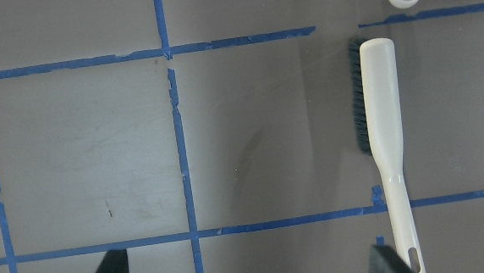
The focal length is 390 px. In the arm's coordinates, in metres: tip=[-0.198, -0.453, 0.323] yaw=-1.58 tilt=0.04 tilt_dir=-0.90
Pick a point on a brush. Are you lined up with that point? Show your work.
Brush: pixel (377, 111)
Going straight down, the gripper lands at: (220, 138)
Offset right in the image ≈ 0.174 m
Offset up in the image ≈ 0.034 m
Image right, in the arm's axes = (cos(yaw), sin(yaw)) = (cos(-1.58), sin(-1.58)) = (-0.009, -1.000)
Image up, in the arm's axes = (-sin(yaw), cos(yaw)) = (1.000, -0.009)
Move = offset right * image right + offset up * image up = 0.174 * (-0.009, -1.000) + 0.034 * (1.000, -0.009) = (0.032, -0.174) m
Goal = tip + move = (-0.198, -0.453) + (0.032, -0.174) = (-0.166, -0.627) m
Distance to move = sqrt(0.032^2 + (-0.174)^2) = 0.177 m
Lined up (within 0.02 m)? 0.177 >= 0.02, so no
